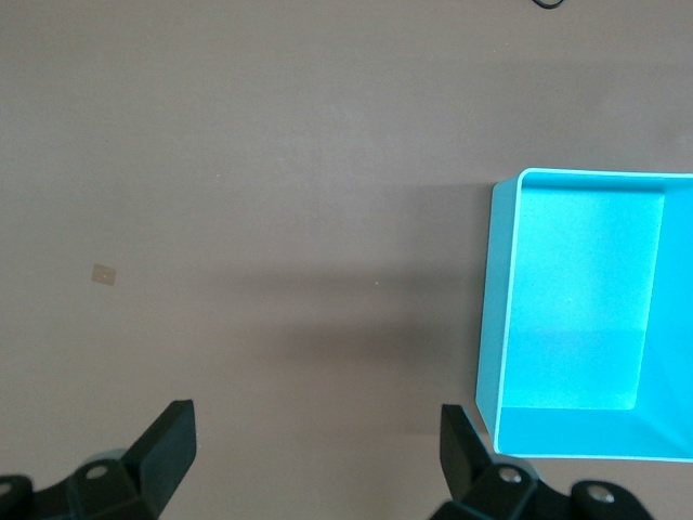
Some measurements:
Please report the distance between the lens and the bin at (494,326).
Answer: about 49.3 cm
How far into the scene is the spot at (262,424), counting from the camera?
Answer: about 56.8 cm
Looking at this photo, what's the depth of the spot at (211,211)?
Answer: about 52.5 cm
